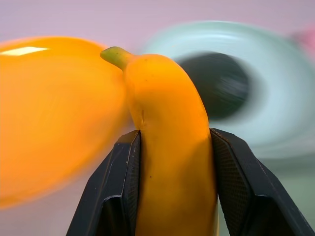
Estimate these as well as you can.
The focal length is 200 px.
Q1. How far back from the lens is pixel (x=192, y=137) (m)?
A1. 0.086 metres

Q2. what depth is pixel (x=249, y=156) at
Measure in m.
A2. 0.068 metres

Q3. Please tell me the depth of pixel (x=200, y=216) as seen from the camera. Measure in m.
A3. 0.075 metres

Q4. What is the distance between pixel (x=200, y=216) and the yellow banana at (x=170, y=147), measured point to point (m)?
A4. 0.030 metres

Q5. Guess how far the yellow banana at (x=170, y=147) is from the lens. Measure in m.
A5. 0.083 metres

